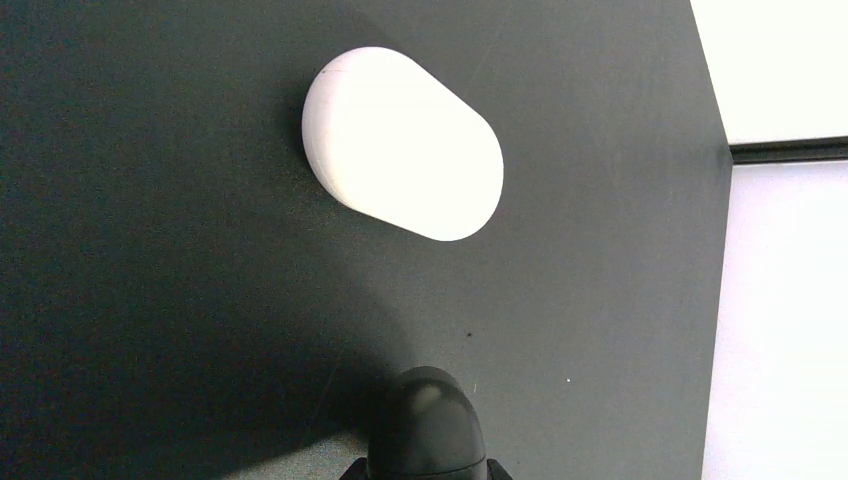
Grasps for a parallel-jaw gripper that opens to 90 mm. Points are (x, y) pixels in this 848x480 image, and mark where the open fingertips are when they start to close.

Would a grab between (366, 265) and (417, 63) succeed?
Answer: Yes

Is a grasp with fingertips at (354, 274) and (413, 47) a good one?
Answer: Yes

